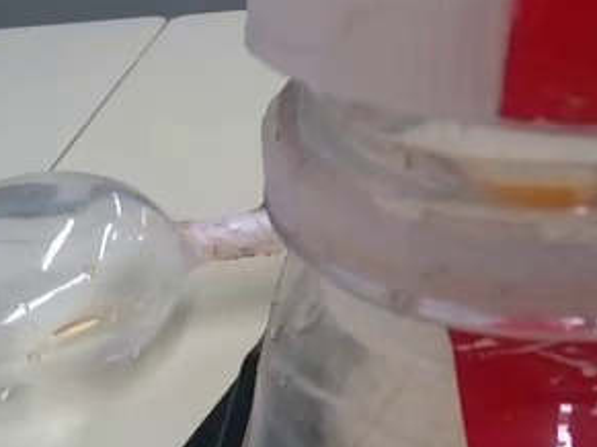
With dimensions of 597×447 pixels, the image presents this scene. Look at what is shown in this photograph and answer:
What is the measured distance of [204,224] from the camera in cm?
27.3

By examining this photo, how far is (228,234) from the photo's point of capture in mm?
269

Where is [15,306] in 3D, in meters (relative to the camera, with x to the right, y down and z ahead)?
(-0.087, 0.026, 0.267)

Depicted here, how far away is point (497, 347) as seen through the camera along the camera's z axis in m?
0.061

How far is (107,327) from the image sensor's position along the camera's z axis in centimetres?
27.2

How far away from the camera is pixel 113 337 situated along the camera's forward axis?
27.4cm

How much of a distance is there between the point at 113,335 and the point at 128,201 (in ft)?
0.144

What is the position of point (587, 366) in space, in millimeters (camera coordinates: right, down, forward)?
(22, 11, 59)

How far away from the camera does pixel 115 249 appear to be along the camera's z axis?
0.884 feet

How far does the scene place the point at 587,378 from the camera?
0.059 m

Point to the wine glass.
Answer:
[29, 277]

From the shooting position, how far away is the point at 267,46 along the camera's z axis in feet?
0.224
